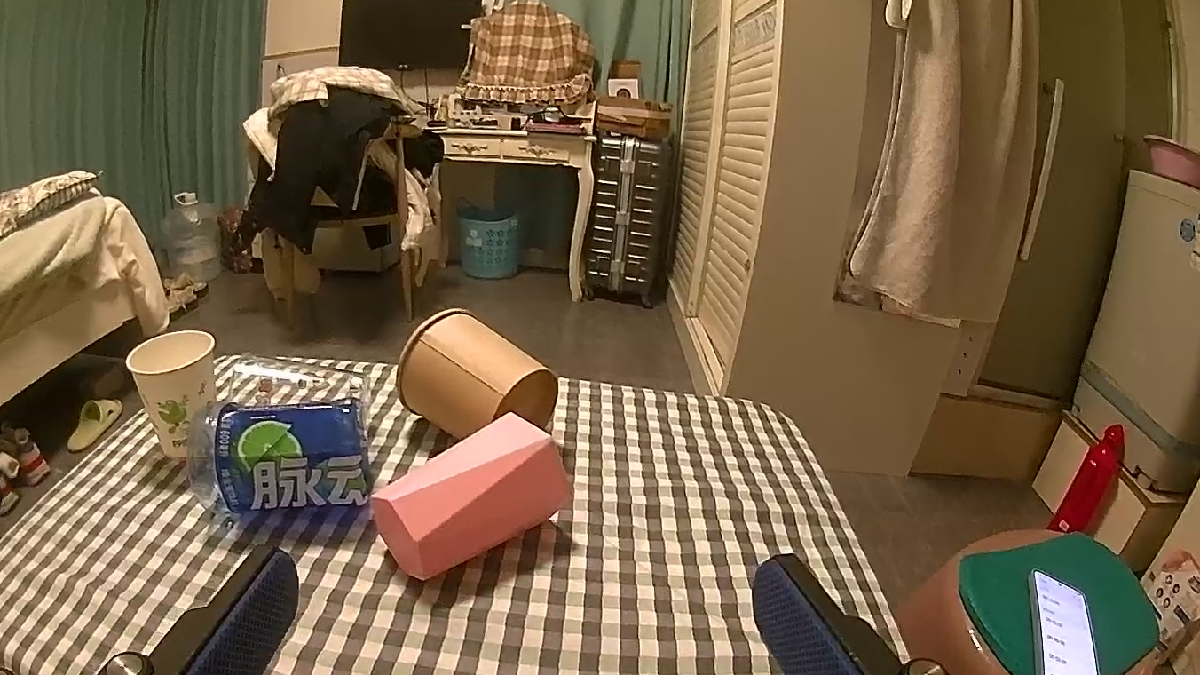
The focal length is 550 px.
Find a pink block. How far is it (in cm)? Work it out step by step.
Pixel: (501, 481)
Opposite edges: (387, 545), (556, 449)
Span in pixels = √((556 − 387)² + (545 − 449)²) = 194 px
Real span ≈ 10.3 cm
Depth = focal length × real span / span in pixels = 550 × 10.3 / 194 = 29.2 cm
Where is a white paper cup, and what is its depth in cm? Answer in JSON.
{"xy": [175, 393], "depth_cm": 31.8}
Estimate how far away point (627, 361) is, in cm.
177.6
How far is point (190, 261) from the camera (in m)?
2.222
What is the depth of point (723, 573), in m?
0.285
